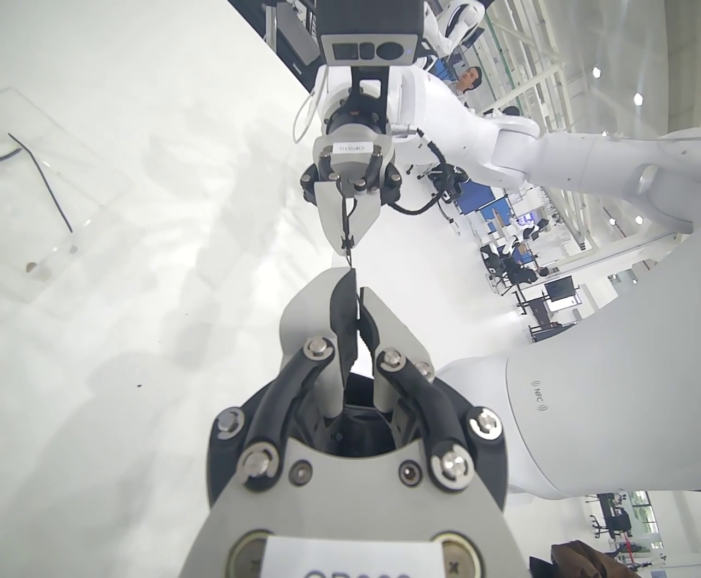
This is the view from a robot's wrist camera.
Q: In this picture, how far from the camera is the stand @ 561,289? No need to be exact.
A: About 5211 mm.
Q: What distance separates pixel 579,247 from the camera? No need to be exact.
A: About 5227 mm.
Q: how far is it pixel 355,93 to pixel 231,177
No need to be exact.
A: About 170 mm.
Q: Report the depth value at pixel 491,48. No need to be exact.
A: About 4527 mm.
